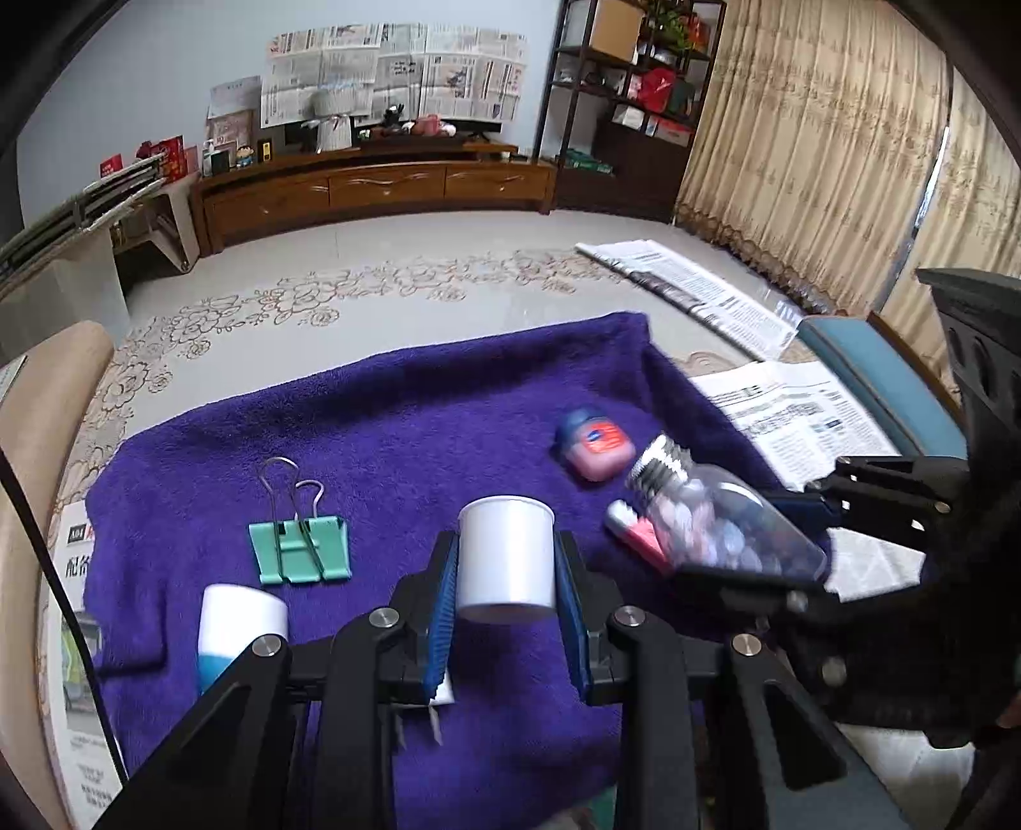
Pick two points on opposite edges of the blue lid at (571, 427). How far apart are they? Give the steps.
Real span: about 2.7 cm
Endpoints: (554, 443), (592, 410)
Apparent span = sqrt((592 - 554)^2 + (443 - 410)^2) = 50 px
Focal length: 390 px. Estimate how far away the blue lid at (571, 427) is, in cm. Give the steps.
Depth = focal length * real span / apparent span = 390 * 2.7 / 50 = 21.1 cm
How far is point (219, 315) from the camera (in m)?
0.28
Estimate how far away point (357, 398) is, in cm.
19.5
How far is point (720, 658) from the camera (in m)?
0.07
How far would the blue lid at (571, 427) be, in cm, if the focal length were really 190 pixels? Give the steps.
Depth = focal length * real span / apparent span = 190 * 2.7 / 50 = 10.3 cm
